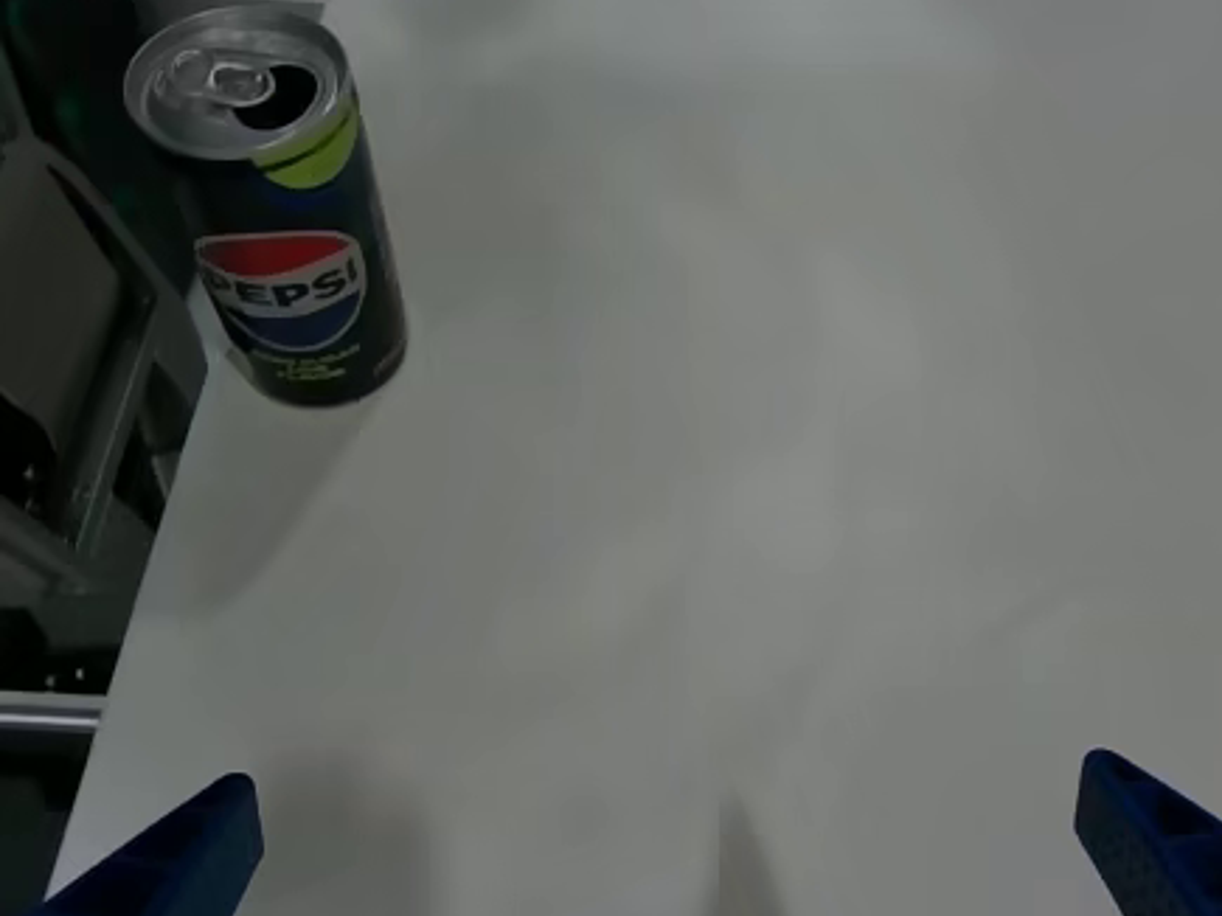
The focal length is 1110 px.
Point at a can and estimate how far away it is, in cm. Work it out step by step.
Location: (293, 240)
Endpoints: (206, 12), (370, 391)
Size in pixels = √((370 - 206)² + (391 - 12)²) = 413 px
True size ≈ 10.8 cm
Depth = focal length × true size / size in pixels = 1110 × 10.8 / 413 = 29.0 cm
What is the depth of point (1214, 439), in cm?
34.9
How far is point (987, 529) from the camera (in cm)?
32.5
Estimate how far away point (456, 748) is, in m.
0.278
